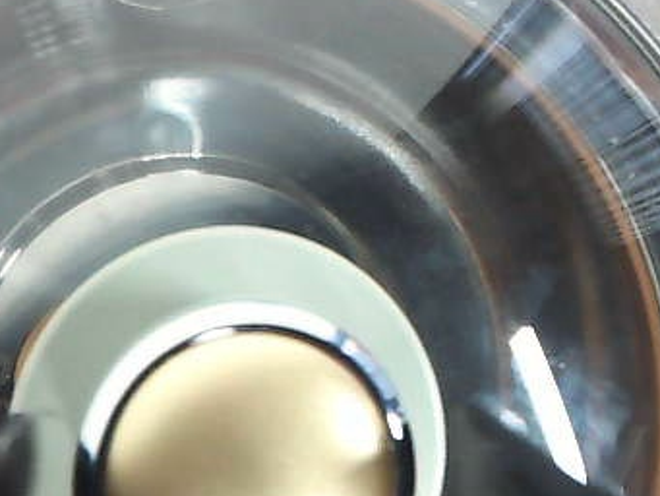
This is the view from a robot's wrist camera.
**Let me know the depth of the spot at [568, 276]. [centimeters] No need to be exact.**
roughly 22 cm

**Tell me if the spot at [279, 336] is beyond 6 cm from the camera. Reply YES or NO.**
YES

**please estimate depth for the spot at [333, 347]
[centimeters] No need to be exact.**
roughly 12 cm

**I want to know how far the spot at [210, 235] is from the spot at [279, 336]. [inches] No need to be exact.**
roughly 1 in

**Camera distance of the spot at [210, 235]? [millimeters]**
roughly 134 mm

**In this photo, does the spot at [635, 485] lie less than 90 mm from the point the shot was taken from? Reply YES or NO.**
NO

